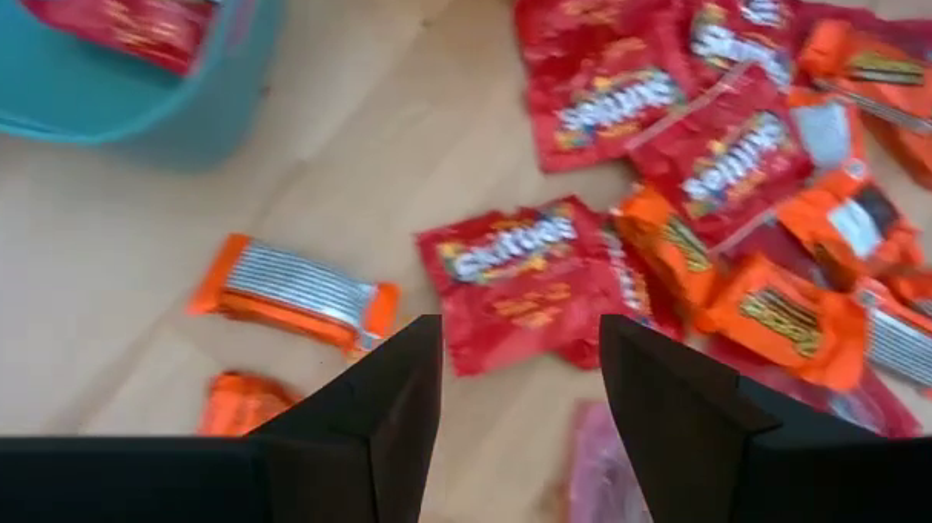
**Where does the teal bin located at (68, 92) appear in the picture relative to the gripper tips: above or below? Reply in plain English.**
In the picture, the teal bin located at (68, 92) is above the gripper tips.

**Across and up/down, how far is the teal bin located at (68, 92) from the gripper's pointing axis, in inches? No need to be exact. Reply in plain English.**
Aligning the claw with the teal bin located at (68, 92) in the gripper's own frame takes 7 in to the left and 2 in up.

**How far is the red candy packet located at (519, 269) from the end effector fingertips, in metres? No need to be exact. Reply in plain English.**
The distance from the fingertips to the red candy packet located at (519, 269) is 0.11 m.

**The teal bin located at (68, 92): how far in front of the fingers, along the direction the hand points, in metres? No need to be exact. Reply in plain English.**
The axial distance from the jaws to the teal bin located at (68, 92) is 0.13 m.

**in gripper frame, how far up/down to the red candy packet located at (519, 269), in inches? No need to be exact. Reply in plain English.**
The up/down offset of the red candy packet located at (519, 269) from the tool axis, in gripper coordinates, is 1 in down.

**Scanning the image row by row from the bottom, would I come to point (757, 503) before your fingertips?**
Yes.

